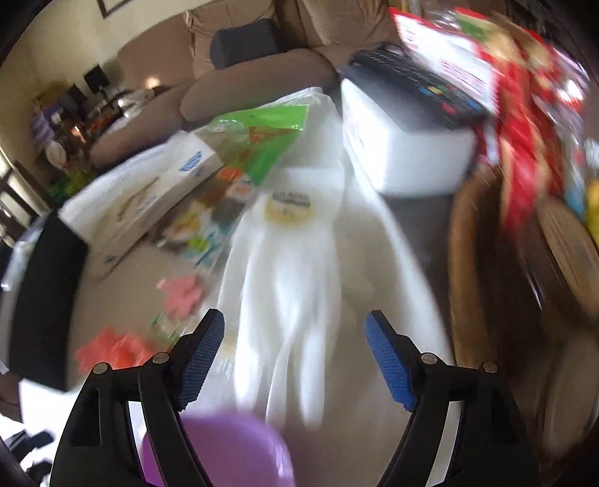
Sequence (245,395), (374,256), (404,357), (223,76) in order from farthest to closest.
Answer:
(223,76) > (374,256) > (245,395) > (404,357)

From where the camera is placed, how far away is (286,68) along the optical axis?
710 millimetres

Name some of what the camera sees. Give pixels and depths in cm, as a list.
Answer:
- white glove [296, 281]: 19.7 cm

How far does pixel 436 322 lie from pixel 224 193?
0.885ft

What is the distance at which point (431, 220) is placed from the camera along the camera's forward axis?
21.2 cm

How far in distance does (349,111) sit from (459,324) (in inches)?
11.06

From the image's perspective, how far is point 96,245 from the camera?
0.907 ft

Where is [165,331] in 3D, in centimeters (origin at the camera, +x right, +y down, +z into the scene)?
(-13.5, 8.5, 20.4)

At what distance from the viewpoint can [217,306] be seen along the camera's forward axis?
208 mm

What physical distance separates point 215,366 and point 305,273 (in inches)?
4.64

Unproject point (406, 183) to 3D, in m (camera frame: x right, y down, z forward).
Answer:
(0.107, -0.063, 0.197)

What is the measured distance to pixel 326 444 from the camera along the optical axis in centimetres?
13.0

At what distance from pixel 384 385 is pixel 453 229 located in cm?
12.8

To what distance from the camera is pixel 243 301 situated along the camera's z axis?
198mm

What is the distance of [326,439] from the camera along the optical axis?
0.132 meters

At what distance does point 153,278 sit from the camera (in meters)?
0.243

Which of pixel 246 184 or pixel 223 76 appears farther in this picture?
pixel 223 76

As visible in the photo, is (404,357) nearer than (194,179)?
Yes
